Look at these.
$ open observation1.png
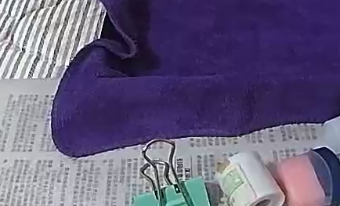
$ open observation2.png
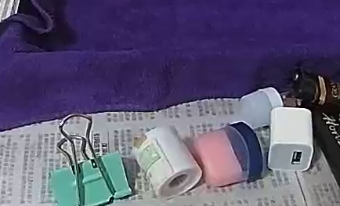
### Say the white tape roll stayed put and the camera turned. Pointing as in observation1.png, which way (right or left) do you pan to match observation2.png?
right

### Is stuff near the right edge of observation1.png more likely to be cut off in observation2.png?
no

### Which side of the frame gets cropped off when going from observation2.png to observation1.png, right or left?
right

